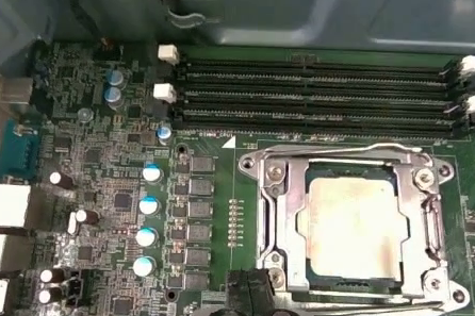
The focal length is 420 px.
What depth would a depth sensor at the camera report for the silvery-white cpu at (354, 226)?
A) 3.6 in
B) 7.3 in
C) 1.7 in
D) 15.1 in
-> B
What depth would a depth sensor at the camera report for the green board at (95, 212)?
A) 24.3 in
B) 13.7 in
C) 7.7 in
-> C
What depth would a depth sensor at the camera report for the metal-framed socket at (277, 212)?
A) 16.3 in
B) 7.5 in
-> B
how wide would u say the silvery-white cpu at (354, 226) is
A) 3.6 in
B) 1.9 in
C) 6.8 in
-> B
